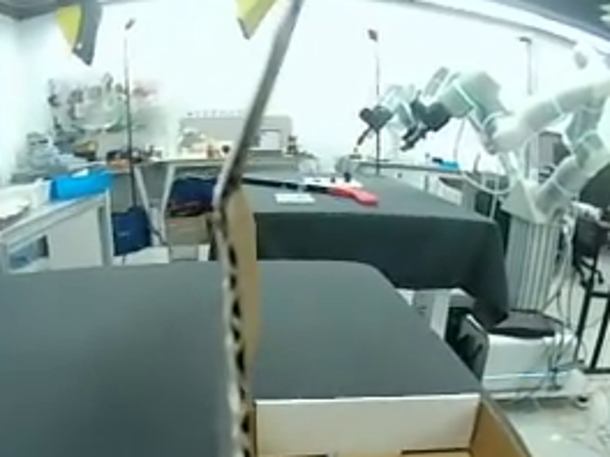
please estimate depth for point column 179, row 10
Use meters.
It's 4.294 m away.
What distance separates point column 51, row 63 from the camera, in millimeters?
Depth: 4262 mm.
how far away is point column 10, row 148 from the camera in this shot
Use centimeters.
Its depth is about 395.3 cm.
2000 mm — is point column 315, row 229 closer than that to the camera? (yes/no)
yes
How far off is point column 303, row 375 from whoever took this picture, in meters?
Approximately 0.383 m.
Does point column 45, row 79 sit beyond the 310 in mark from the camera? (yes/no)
no
